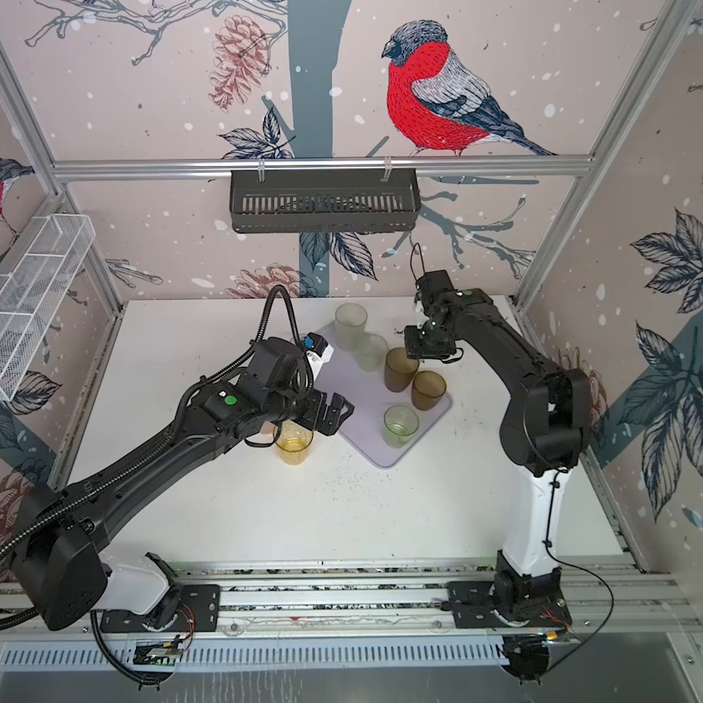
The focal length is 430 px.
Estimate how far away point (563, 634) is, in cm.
70.4
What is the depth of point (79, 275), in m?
1.110
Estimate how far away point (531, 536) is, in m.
0.613
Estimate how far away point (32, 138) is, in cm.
86.9
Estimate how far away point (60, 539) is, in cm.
40.0
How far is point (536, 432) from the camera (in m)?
0.551
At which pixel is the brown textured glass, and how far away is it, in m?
(429, 386), 0.996 m
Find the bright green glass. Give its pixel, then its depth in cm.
(401, 423), 95.8 cm
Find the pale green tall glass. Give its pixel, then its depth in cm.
(351, 318), 105.5 cm
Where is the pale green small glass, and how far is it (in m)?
(372, 350), 1.076 m
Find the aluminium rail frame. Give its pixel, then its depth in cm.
(626, 602), 76.4 cm
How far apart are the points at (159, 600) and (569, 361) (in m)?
1.027
